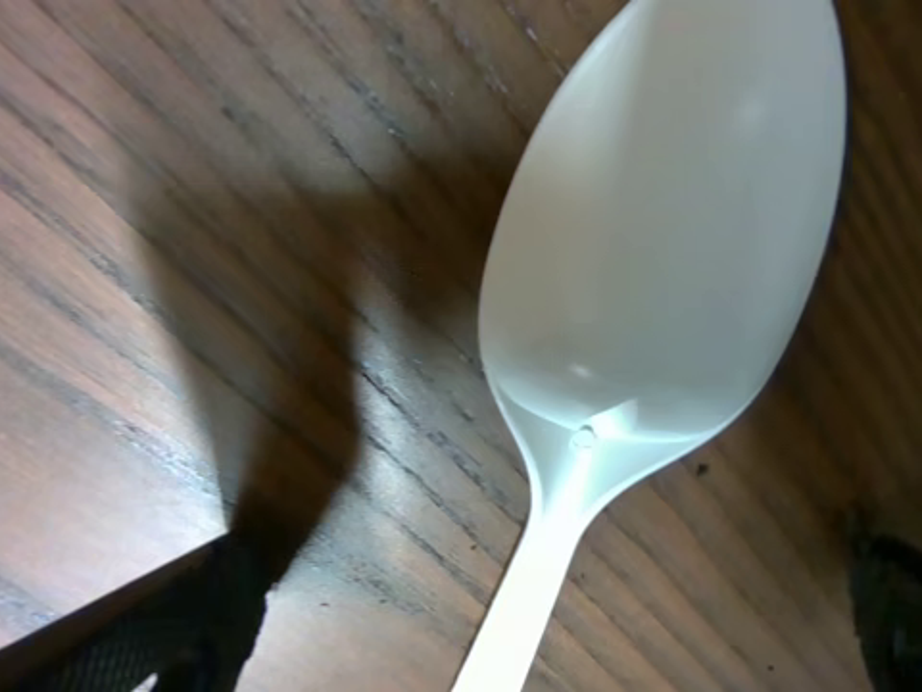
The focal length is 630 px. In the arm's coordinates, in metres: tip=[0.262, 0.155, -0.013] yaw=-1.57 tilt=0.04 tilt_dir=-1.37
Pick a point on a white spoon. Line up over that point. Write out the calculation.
White spoon: at (671, 202)
Going straight down, the gripper lands at: (544, 558)
Error right in the image ≈ 0.014 m
Error up in the image ≈ 0.055 m
Image right, in the arm's axes = (cos(yaw), sin(yaw)) = (cos(-1.57), sin(-1.57)) = (0.001, -1.000)
Image up, in the arm's axes = (-sin(yaw), cos(yaw)) = (1.000, 0.001)
Move = error right · image right + error up · image up = 0.014 · (0.001, -1.000) + 0.055 · (1.000, 0.001) = (0.055, -0.014) m
Goal = tip + move = (0.262, 0.155) + (0.055, -0.014) = (0.317, 0.141) m
Distance to move = √(0.055² + (-0.014)²) = 0.057 m
Lined up before moving (within 0.02 m)? 0.057 ≥ 0.02, so no
